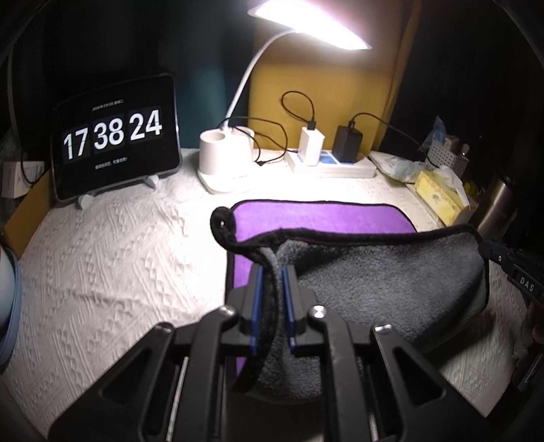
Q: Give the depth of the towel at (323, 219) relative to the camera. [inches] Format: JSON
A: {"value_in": 11.4}
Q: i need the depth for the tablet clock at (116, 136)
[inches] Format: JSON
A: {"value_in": 10.1}
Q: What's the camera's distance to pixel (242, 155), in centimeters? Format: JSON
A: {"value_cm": 33.3}
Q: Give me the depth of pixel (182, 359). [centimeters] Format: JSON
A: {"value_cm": 6.2}
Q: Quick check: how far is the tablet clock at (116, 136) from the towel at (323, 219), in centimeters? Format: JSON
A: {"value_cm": 36.2}
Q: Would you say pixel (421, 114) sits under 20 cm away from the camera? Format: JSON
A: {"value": false}
